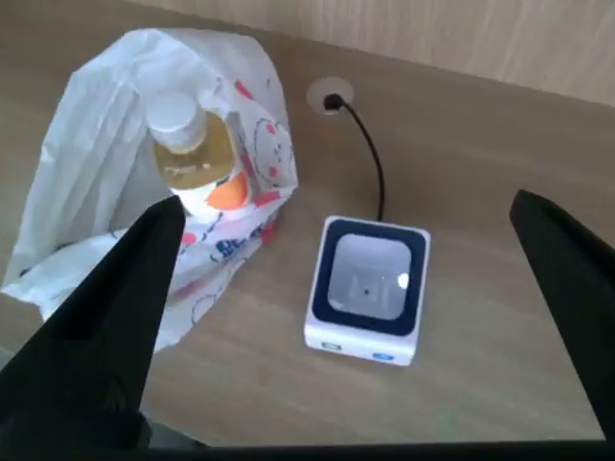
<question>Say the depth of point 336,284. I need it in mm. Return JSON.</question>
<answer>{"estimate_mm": 350}</answer>
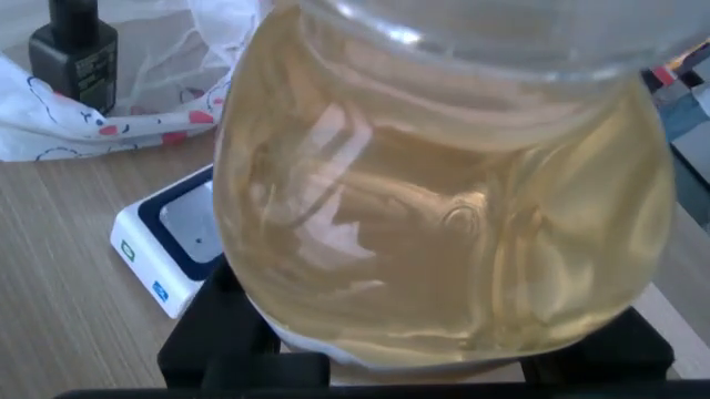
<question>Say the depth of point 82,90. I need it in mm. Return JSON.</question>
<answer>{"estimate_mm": 319}</answer>
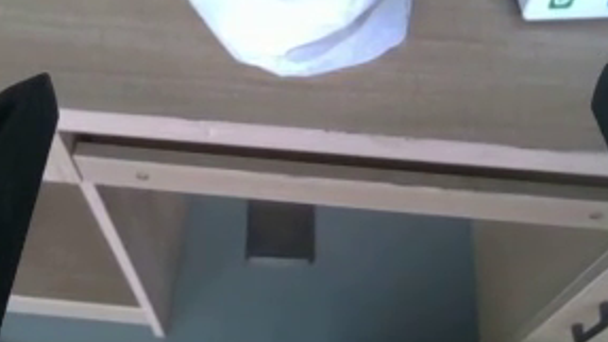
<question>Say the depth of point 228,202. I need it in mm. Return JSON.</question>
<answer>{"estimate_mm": 1243}</answer>
